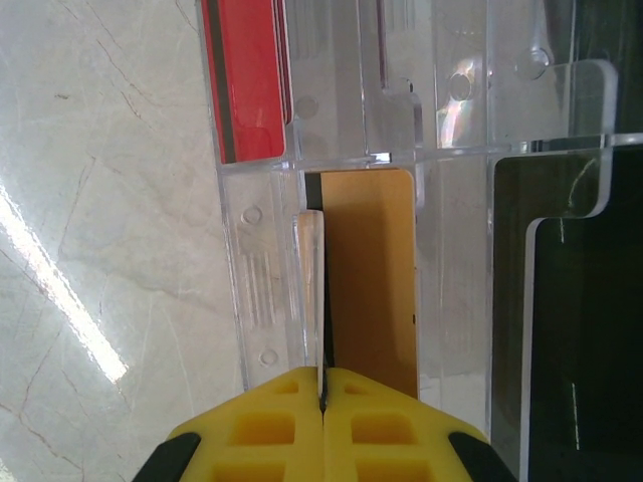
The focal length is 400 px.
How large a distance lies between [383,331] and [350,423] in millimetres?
32

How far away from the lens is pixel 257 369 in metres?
0.17

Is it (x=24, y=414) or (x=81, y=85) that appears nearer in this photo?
(x=81, y=85)

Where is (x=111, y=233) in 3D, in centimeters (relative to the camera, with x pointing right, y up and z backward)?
(-8.1, 0.4, -15.5)

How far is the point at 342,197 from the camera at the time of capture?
0.312 ft

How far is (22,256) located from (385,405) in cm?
15.4

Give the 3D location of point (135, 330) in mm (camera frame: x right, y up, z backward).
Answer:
(-75, -37, -163)

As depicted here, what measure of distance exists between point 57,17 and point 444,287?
0.589 ft

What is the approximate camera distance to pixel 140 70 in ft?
0.47

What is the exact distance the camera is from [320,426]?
65 mm

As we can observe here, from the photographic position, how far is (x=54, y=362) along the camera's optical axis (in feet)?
0.53

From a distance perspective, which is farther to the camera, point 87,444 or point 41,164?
point 87,444

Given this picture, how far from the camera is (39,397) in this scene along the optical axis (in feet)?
0.54

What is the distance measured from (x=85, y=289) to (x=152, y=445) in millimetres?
75

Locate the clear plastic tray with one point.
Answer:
(261, 281)

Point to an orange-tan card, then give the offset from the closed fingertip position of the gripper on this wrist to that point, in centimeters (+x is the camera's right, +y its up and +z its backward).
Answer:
(372, 281), offset (1.2, 2.6, -0.3)

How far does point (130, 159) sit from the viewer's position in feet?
0.49

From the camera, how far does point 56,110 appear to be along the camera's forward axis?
0.14m
